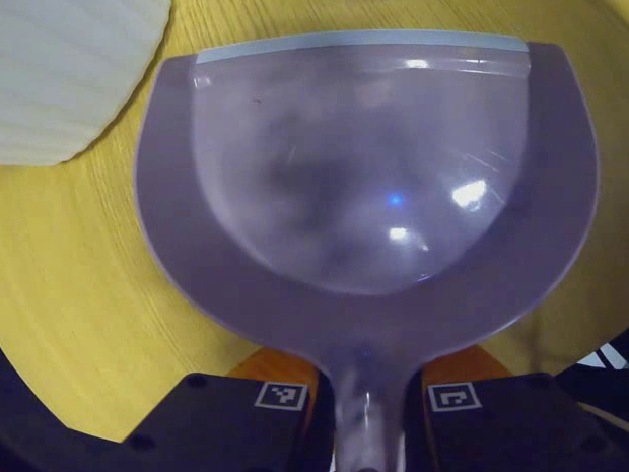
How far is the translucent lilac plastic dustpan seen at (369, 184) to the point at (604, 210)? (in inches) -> 6.1 in
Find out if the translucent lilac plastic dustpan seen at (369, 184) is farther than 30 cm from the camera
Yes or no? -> no
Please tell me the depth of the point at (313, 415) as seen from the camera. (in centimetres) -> 7.7 cm
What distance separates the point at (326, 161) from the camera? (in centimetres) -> 14.9 cm
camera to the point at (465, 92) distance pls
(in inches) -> 5.1 in
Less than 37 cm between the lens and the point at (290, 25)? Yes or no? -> yes
